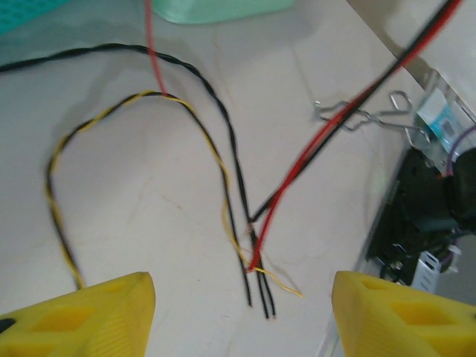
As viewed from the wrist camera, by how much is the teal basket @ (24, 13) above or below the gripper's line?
Up: 9.0 cm
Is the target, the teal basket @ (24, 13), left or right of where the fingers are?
Left
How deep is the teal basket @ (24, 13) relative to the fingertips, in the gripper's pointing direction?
Approximately 19.6 cm
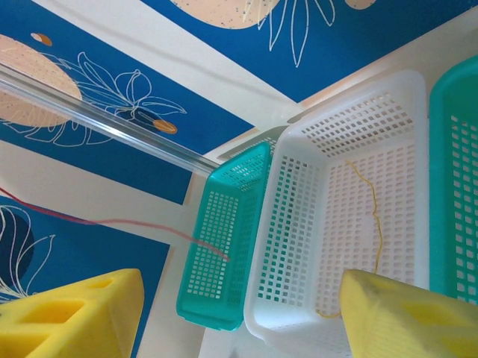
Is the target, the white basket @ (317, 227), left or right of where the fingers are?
Right
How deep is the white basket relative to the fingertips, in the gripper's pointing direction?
Approximately 35.3 cm
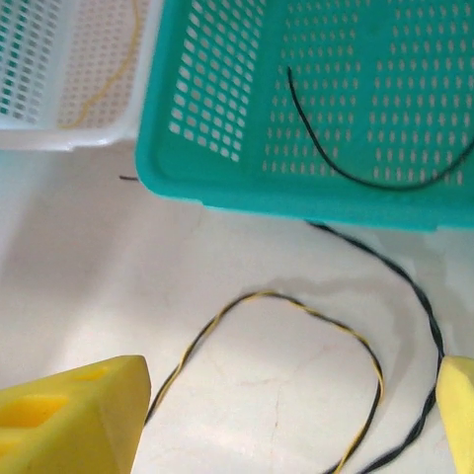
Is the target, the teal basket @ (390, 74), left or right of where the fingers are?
Right
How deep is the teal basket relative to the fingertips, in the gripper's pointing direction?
Approximately 27.6 cm
